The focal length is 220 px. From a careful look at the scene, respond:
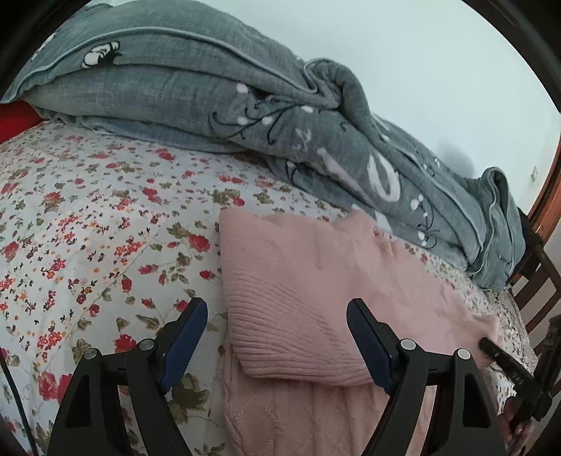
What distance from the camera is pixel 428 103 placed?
1.585 ft

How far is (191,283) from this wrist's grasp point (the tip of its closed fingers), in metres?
0.06

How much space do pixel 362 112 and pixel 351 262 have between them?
0.27 m

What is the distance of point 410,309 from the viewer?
0.21 m

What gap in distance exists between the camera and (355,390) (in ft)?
0.36

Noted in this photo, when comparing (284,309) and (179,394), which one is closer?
(179,394)

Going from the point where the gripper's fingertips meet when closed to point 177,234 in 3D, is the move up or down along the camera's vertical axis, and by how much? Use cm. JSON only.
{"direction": "up", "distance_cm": 4.3}

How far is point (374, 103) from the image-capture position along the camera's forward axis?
51.8 cm

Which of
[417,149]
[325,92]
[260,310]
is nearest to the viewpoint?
[260,310]

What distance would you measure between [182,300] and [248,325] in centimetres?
4.8

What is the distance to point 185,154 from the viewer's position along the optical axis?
0.29 meters

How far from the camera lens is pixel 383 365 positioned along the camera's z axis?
0.07 m

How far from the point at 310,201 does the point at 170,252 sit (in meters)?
0.23

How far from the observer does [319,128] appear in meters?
0.27

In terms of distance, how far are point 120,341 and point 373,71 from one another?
2.575 feet

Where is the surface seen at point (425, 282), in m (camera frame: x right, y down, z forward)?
(0.244, 0.063, 0.290)

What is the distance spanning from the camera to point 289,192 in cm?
31.8

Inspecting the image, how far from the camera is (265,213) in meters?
0.25

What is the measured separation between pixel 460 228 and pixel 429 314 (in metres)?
0.29

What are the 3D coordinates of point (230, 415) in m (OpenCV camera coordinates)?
(-0.024, 0.088, 0.083)

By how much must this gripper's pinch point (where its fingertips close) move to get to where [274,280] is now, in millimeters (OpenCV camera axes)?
(-1, -10, 13)

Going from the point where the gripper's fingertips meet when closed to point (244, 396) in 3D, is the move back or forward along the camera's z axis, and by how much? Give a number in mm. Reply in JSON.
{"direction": "back", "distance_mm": 38}

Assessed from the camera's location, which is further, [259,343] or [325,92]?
[325,92]

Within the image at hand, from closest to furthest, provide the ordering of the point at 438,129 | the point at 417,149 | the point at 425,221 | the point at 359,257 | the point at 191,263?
the point at 191,263
the point at 359,257
the point at 425,221
the point at 417,149
the point at 438,129

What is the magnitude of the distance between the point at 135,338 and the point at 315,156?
0.31 metres

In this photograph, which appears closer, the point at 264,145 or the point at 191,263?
the point at 191,263

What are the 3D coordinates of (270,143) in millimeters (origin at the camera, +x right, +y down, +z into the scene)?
(-9, -147, 291)
